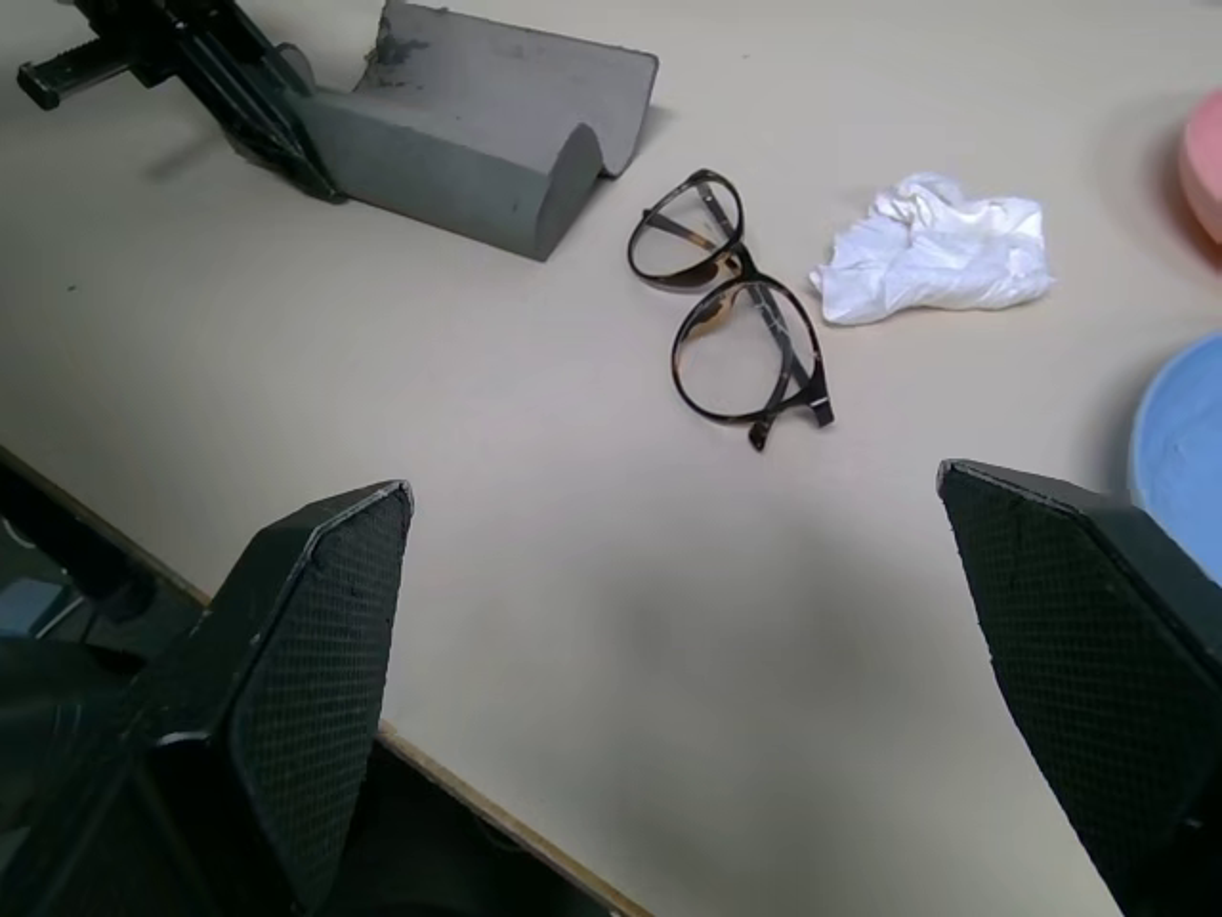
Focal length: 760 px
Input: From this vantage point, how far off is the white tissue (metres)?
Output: about 0.274 meters
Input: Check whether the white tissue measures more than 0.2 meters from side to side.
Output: no
